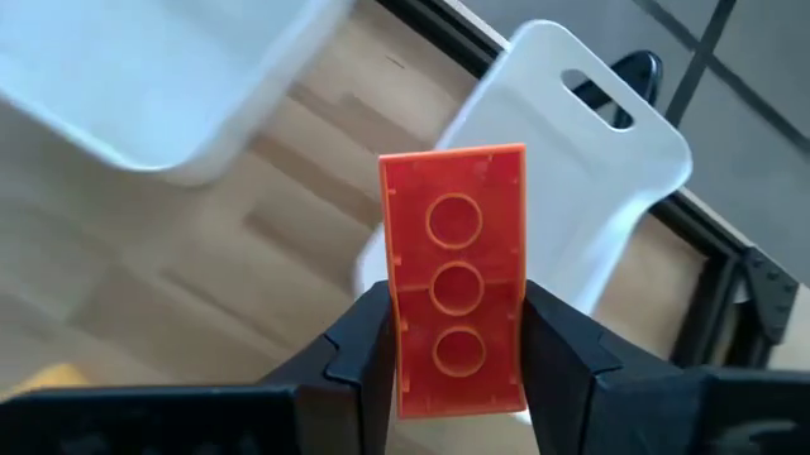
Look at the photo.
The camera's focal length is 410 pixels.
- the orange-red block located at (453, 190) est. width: 0.03 m.
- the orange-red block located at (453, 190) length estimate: 0.06 m.
